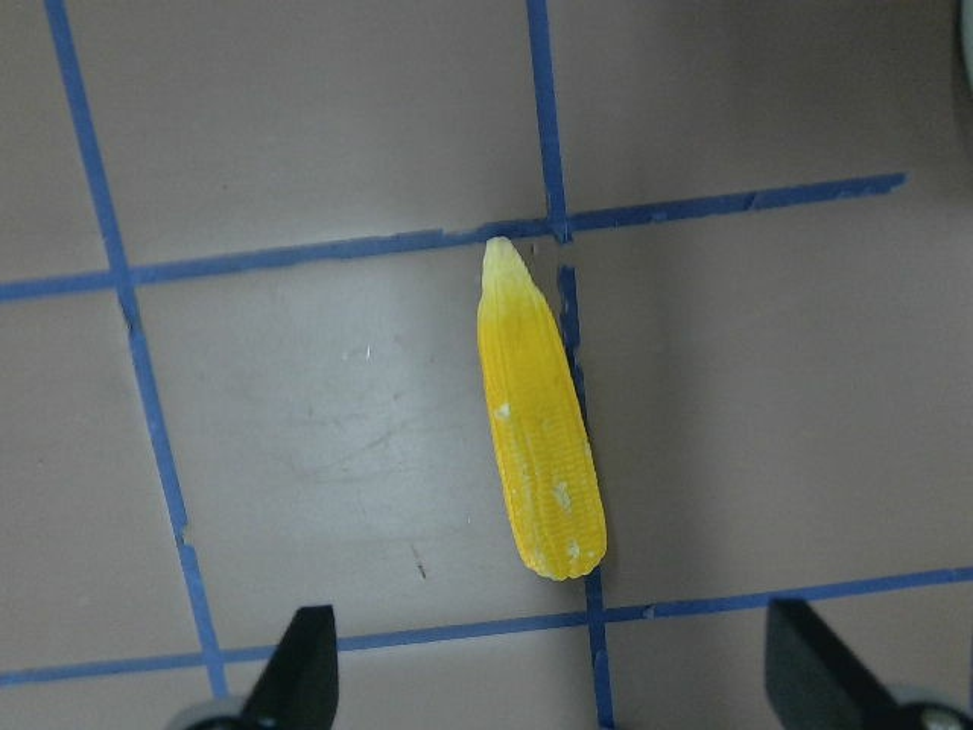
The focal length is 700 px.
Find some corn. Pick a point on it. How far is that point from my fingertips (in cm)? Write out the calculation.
Where the fingertips would meet: at (545, 620), depth ≈ 16.0 cm
Corn: at (545, 464), depth ≈ 35.0 cm
Forward = object depth - fingertip depth = 35.0 - 16.0 = 19.0 cm
Right of the fingertips ≈ 1.4 cm
Down from the fingertips ≈ -0.8 cm
Distance = √(forward² + right² + down²) = √(19.0² + 1.4² + (-0.8)²) = 19.1 cm
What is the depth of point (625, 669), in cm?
44.2
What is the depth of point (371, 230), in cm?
36.9
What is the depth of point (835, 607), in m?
0.431
